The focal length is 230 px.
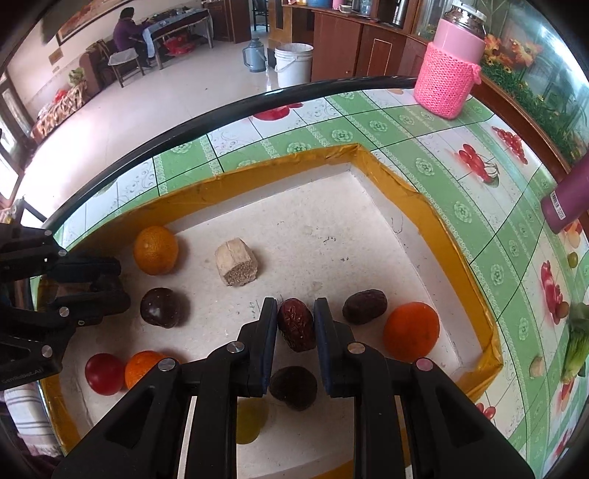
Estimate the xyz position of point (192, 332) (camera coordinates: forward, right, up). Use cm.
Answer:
(12.5, -6.3, -5.5)

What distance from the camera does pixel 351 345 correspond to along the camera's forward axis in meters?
0.079

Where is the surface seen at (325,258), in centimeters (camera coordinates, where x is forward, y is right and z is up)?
(14.6, 2.1, -0.8)

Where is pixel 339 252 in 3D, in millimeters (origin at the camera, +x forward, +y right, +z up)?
(147, 31, -5)

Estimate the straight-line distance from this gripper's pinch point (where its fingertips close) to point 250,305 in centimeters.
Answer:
2.7

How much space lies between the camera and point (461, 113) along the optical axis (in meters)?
0.248

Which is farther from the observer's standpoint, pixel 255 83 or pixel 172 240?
pixel 255 83

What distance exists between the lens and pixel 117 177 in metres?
0.179

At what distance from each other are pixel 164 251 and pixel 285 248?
3.07 inches

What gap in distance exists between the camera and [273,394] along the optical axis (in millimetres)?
104

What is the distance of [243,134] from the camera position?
0.645 ft

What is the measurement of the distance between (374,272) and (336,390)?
0.091 meters

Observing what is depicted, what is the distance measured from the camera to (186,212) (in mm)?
141

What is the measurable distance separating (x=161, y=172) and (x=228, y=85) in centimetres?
201.7

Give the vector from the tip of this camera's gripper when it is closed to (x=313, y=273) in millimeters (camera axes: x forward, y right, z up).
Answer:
(13, 12, 19)

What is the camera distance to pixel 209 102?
1.483m

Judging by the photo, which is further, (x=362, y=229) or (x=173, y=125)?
(x=173, y=125)

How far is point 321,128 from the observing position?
202 millimetres

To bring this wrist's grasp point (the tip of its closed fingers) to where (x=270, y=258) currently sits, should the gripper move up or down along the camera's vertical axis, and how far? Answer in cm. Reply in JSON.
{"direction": "up", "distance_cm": 2.8}

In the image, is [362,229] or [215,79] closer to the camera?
[362,229]

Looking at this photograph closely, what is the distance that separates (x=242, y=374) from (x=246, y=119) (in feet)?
0.735

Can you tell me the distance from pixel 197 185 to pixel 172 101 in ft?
7.106

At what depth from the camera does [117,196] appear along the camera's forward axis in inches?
6.66

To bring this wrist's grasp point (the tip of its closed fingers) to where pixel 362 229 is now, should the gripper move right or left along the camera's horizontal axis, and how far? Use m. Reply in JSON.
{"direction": "right", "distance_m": 0.048}

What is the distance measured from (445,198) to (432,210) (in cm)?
8.7

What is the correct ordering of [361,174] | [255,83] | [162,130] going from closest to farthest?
1. [361,174]
2. [162,130]
3. [255,83]

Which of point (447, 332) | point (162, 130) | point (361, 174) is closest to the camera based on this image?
point (447, 332)
